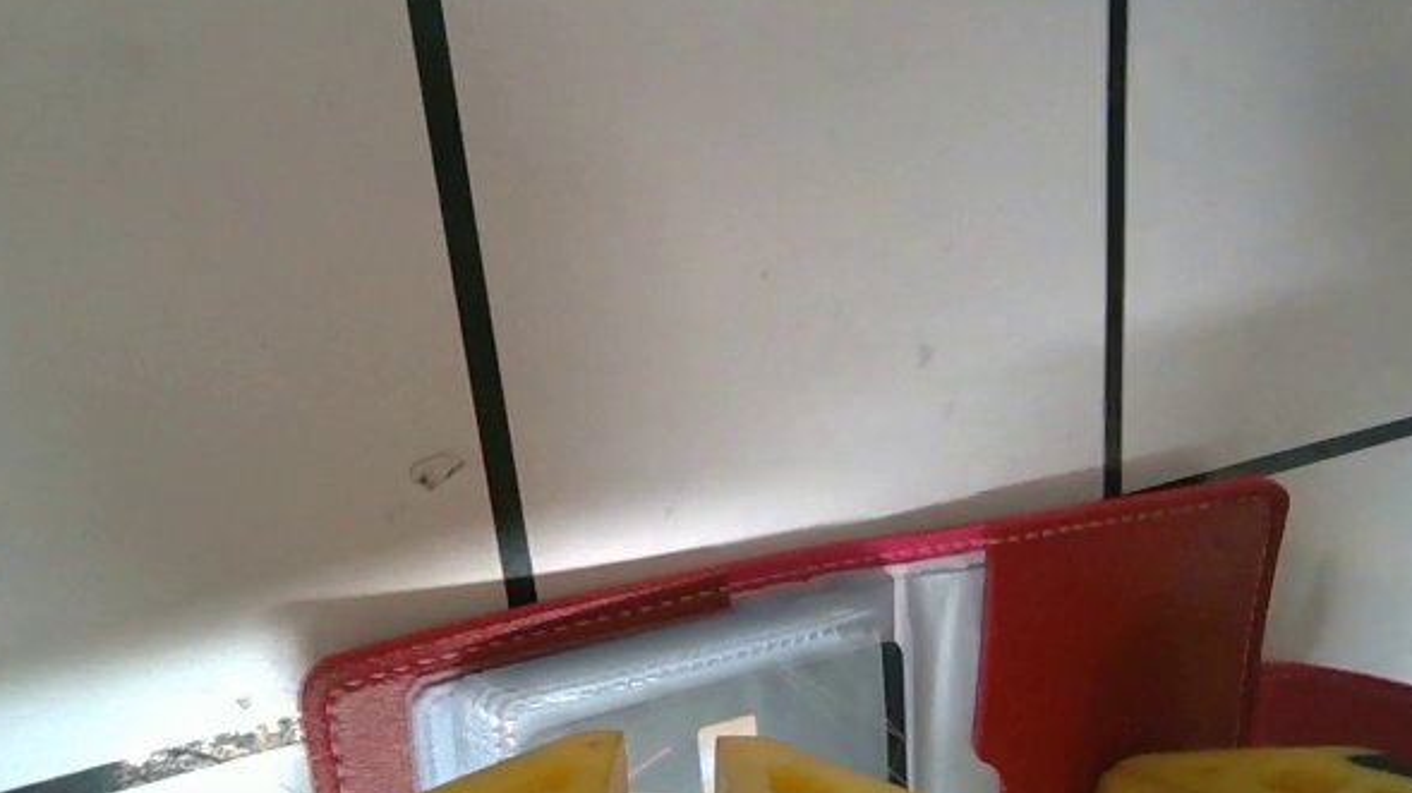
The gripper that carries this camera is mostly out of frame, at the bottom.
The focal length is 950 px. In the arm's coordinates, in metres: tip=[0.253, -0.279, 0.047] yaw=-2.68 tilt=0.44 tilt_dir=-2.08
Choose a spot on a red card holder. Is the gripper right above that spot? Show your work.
Red card holder: pixel (1123, 607)
Where the gripper would land: (580, 648)
Offset right in the image ~ 0.094 m
Offset up in the image ~ -0.009 m (as if seen from straight overhead; perspective puts the point's pixel above the landing spot)
Image right, in the arm's axes = (cos(yaw), sin(yaw)) = (cos(-2.68), sin(-2.68)) = (-0.895, -0.445)
Image up, in the arm's axes = (-sin(yaw), cos(yaw)) = (0.445, -0.895)
Move = offset right * image right + offset up * image up = 0.094 * (-0.895, -0.445) + (-0.009) * (0.445, -0.895) = (-0.088, -0.034) m
New position = tip + move = (0.253, -0.279) + (-0.088, -0.034) = (0.165, -0.313) m
Distance to move = sqrt((-0.088)**2 + (-0.034)**2) = 0.094 m
Lined up (within 0.02 m)? 0.094 >= 0.02, so no
